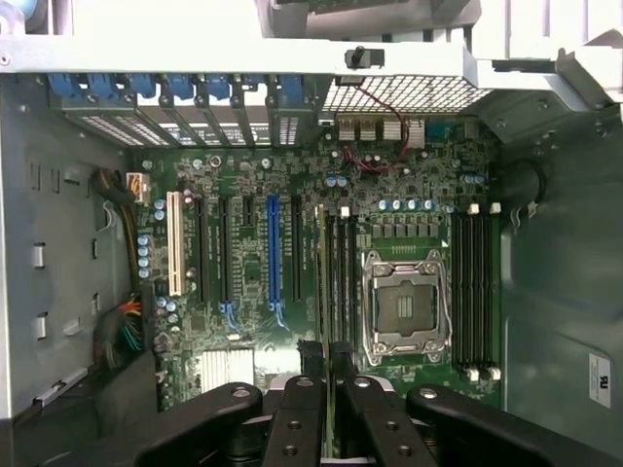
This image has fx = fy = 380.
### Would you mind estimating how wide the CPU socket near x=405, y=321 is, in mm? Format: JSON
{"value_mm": 76}

